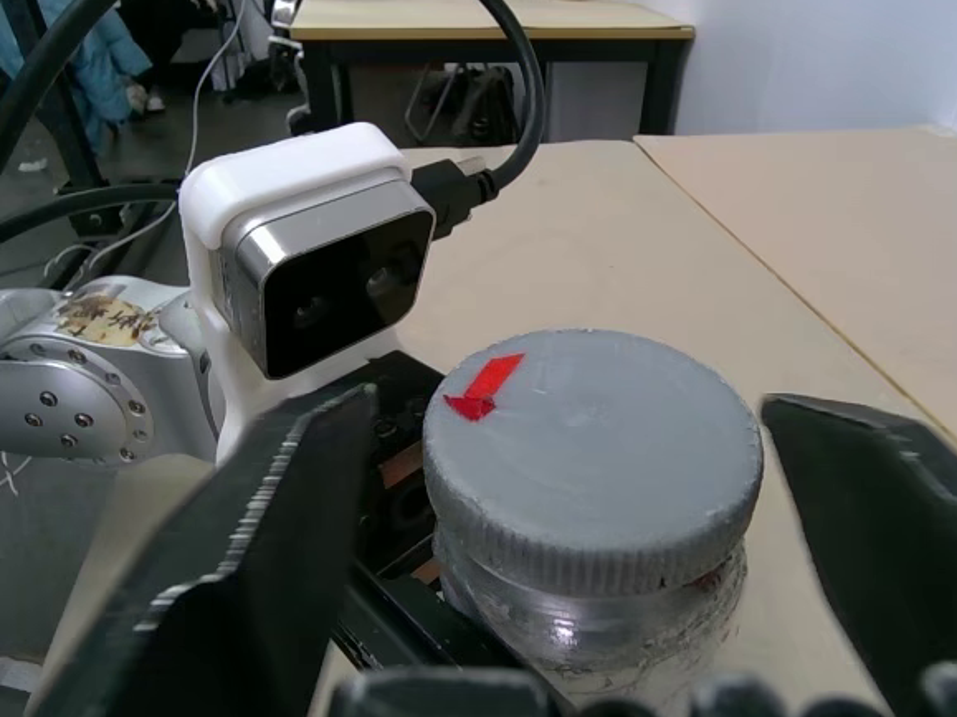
Say the depth of the lid.
Answer: 8.9 cm.
Tell me how wide the lid is.
Answer: 4.6 cm.
